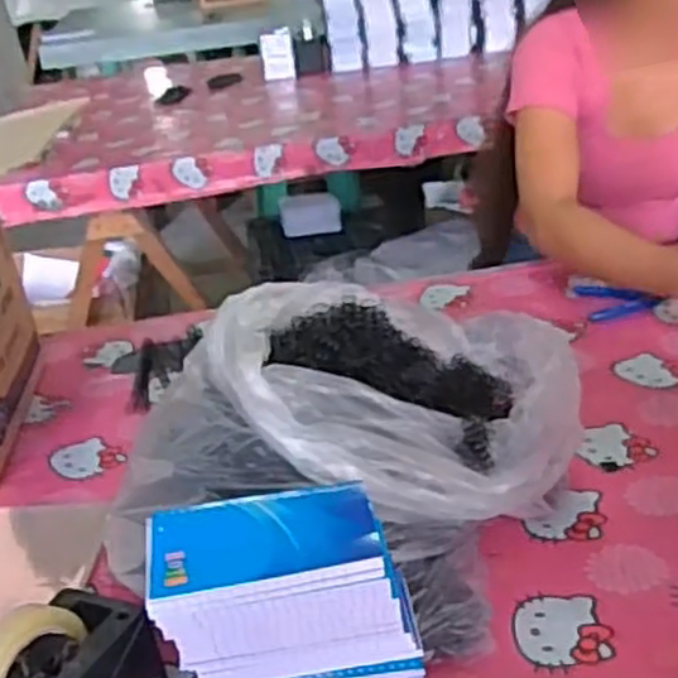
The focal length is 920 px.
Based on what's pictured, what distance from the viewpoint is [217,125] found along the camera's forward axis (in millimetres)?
2496

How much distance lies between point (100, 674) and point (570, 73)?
103.7 centimetres

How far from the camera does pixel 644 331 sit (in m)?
1.181

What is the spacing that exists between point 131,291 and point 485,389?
2044 mm

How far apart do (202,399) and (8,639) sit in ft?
0.758

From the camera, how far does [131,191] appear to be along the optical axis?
7.637 feet

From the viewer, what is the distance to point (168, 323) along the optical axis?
133.4 centimetres

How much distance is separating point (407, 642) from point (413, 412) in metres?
0.218

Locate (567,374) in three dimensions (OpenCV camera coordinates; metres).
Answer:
(0.195, 0.033, 0.791)

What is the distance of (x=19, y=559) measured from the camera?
3.164 ft

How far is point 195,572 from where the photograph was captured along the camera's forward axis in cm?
51.7

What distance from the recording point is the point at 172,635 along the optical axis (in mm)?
512

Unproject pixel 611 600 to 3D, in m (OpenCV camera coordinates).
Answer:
(0.223, 0.214, 0.728)

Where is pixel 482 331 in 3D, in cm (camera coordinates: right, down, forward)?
(14.2, -0.3, 92.7)

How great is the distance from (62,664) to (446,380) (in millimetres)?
438

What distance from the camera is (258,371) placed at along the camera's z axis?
2.133ft

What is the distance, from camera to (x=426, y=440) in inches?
27.93
